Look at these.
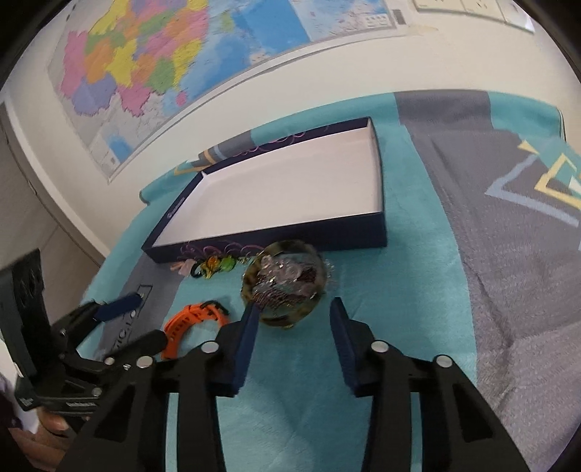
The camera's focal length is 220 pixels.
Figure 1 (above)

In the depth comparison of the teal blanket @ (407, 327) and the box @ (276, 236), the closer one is the teal blanket.
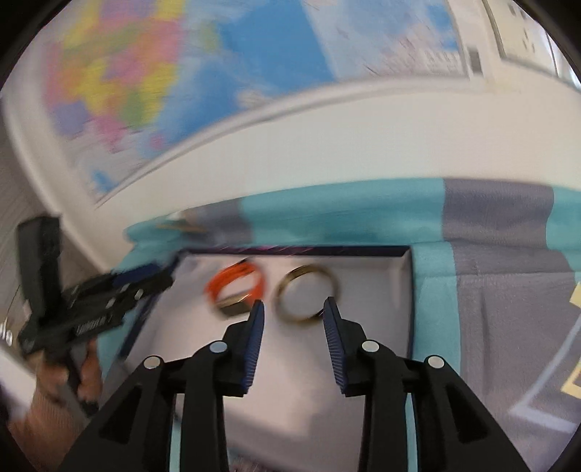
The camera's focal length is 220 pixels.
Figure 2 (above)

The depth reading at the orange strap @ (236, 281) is 9.9 inches.
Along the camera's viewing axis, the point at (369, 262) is 8.0 inches out.
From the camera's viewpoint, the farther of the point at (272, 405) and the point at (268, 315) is the point at (268, 315).
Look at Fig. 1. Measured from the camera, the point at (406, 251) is 5.4 inches away.
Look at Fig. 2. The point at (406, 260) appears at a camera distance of 6.8 inches.
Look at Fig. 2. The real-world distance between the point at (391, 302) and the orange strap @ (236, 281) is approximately 6.6 inches.
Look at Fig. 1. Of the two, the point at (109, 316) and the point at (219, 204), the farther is the point at (219, 204).
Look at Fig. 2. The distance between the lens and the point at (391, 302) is 6.7 inches.
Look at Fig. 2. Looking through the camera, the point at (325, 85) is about 6.7 inches away.
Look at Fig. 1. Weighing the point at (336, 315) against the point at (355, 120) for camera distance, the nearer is the point at (336, 315).
